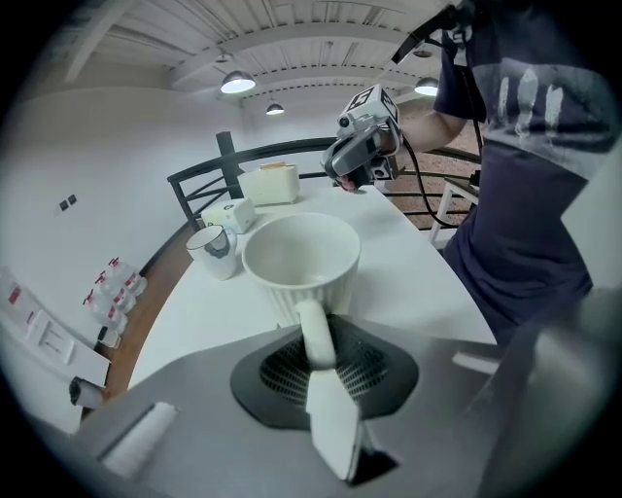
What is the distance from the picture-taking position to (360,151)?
158 mm

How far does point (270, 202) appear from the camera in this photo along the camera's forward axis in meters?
0.47

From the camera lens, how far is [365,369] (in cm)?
6.0

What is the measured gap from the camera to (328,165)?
17.2cm

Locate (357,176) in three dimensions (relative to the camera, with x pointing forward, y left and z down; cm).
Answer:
(21.9, -6.9, -10.2)

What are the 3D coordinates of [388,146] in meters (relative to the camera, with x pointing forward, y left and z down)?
(0.182, -0.110, -0.139)

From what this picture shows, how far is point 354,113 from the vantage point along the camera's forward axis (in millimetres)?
183

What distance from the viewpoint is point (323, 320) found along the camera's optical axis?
94 mm

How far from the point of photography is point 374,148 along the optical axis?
0.16 m

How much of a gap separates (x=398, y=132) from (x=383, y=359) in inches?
10.53

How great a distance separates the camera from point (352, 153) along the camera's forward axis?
156mm

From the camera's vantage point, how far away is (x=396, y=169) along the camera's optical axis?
8.47 inches

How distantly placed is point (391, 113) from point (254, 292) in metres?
0.35

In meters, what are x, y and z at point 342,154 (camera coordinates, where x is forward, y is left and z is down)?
(0.157, -0.033, -0.102)
